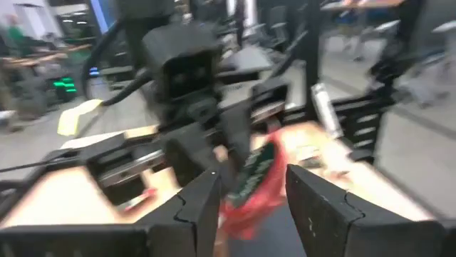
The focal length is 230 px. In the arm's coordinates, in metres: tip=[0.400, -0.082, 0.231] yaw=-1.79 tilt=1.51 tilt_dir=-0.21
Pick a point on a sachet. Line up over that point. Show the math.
Sachet: at (249, 186)
Where the gripper would land: (255, 215)
Error right in the image ~ -0.001 m
Error up in the image ~ 0.014 m
Image right, in the arm's axes = (cos(yaw), sin(yaw)) = (cos(-1.79), sin(-1.79)) = (-0.217, -0.976)
Image up, in the arm's axes = (-sin(yaw), cos(yaw)) = (0.976, -0.217)
Move = error right * image right + error up * image up = -0.001 * (-0.217, -0.976) + 0.014 * (0.976, -0.217) = (0.014, -0.002) m
Target = tip + move = (0.400, -0.082) + (0.014, -0.002) = (0.414, -0.084) m
Distance to move = sqrt(0.014**2 + (-0.002)**2) = 0.014 m
Already lined up (within 0.02 m)? 0.014 < 0.02, so yes
